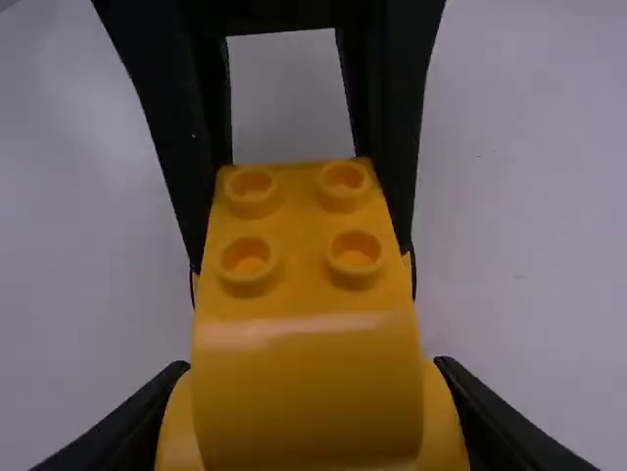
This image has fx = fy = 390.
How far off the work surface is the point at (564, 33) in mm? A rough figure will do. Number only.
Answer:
0
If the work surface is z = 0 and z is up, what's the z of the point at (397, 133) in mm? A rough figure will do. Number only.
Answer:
62
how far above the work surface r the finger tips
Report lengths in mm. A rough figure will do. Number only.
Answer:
15
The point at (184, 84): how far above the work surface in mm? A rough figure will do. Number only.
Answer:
73
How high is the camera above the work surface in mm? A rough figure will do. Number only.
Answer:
110
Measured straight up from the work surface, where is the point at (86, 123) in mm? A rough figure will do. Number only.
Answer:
0
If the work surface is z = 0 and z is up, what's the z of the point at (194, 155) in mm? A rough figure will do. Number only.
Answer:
61
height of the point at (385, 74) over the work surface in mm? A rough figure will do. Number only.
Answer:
73
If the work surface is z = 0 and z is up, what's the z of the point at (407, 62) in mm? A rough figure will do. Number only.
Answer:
75
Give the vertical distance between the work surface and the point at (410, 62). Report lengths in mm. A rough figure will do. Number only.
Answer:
75
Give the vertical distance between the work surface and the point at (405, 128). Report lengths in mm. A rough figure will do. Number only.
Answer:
63
